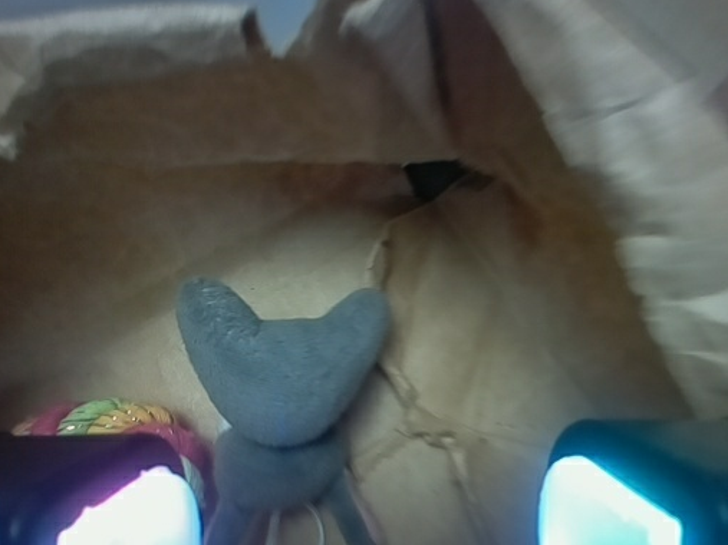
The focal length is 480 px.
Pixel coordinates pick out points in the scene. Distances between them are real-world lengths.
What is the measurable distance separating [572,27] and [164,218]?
0.132 m

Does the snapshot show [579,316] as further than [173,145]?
Yes

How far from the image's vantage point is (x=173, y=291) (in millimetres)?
162

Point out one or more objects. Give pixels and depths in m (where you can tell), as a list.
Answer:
- rope toy [105,416]
- gray animal [283,380]: 0.114 m

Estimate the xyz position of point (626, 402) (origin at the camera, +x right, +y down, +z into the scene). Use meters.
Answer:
(0.087, 0.043, 0.152)

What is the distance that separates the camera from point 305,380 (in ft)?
0.381

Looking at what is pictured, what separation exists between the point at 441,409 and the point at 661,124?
11.1 centimetres

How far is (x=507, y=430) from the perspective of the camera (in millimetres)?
152

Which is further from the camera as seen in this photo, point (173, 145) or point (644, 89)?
point (173, 145)

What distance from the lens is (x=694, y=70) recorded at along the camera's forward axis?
0.515 ft

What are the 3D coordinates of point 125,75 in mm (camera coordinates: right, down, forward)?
(-51, -43, 100)

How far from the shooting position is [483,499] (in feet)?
0.472

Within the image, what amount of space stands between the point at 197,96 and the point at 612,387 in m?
0.152

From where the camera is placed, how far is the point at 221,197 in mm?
162

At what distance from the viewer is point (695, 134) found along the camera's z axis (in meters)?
0.067

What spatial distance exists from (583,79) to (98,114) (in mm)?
103

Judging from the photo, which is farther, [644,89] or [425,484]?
[425,484]

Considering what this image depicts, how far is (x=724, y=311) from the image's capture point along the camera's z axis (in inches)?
2.77
